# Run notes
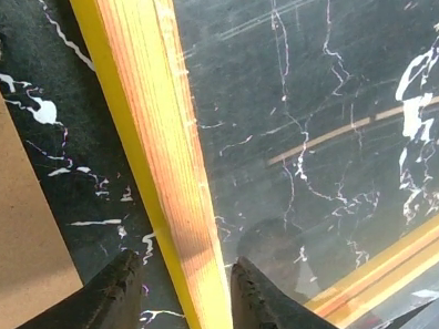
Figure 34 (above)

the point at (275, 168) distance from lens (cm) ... 18
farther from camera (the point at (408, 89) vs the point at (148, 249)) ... point at (408, 89)
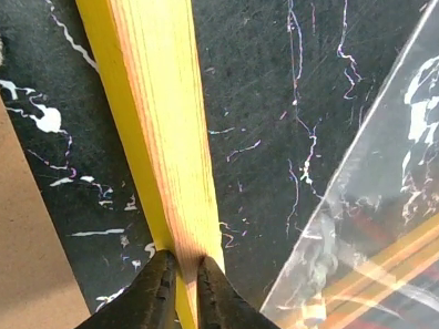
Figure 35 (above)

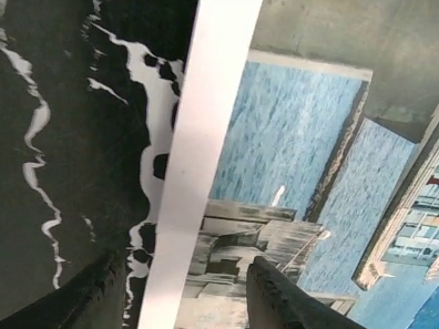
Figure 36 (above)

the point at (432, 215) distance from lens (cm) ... 16
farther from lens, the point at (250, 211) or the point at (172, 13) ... point at (250, 211)
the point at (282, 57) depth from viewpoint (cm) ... 12
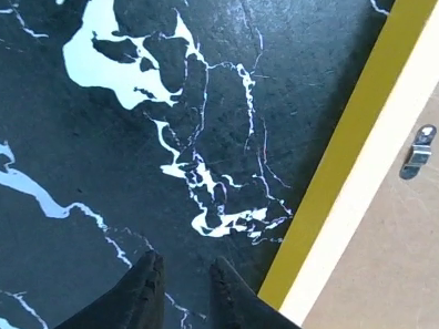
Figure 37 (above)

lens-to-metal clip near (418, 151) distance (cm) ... 19
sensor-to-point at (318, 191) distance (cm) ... 19
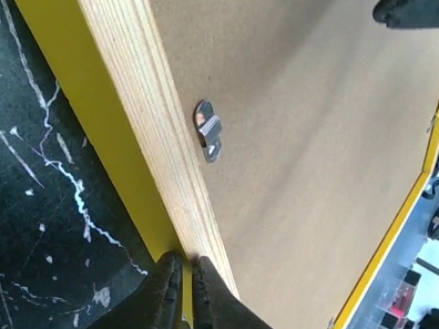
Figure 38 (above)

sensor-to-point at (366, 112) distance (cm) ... 28
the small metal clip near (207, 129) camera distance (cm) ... 14
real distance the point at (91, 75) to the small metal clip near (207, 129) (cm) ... 5
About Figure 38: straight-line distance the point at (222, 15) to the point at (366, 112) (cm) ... 17
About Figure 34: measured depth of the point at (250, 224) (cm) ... 20
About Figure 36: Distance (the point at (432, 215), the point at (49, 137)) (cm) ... 12
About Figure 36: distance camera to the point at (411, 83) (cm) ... 13
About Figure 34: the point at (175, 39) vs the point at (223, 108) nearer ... point at (175, 39)
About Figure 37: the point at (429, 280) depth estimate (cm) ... 24
